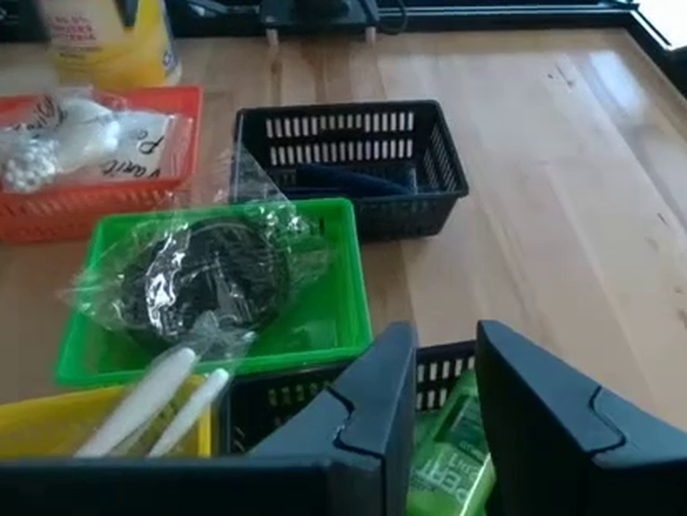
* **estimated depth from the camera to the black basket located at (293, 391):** 27.5cm
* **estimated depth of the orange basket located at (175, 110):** 41.7cm
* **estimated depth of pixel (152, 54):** 48.4cm
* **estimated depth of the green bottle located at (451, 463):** 23.4cm
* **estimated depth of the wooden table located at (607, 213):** 40.6cm
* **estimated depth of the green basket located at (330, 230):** 34.9cm
